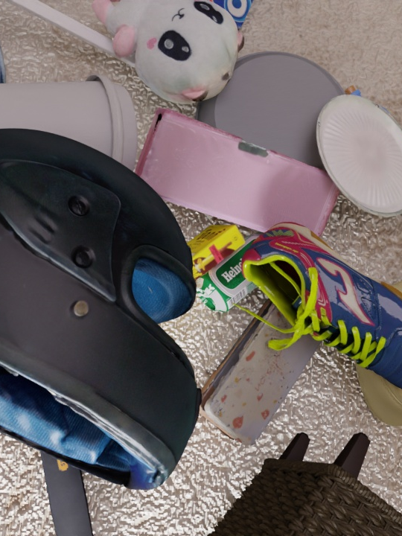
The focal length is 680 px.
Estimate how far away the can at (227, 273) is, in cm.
78.1
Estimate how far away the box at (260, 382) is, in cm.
77.5
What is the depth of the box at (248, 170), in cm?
74.7
